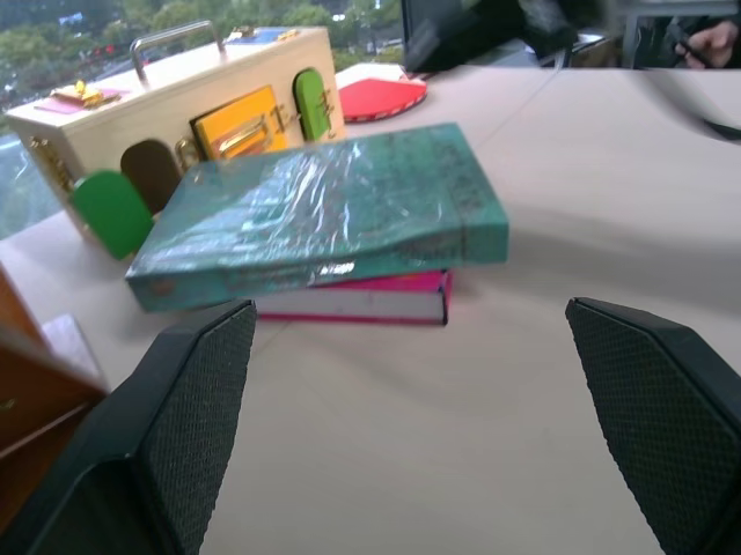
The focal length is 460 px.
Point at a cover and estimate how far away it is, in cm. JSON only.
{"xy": [395, 202], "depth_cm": 29.4}
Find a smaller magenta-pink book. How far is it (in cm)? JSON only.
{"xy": [415, 297], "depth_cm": 27.0}
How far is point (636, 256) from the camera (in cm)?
30.4
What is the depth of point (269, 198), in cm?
32.0
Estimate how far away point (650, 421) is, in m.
0.074
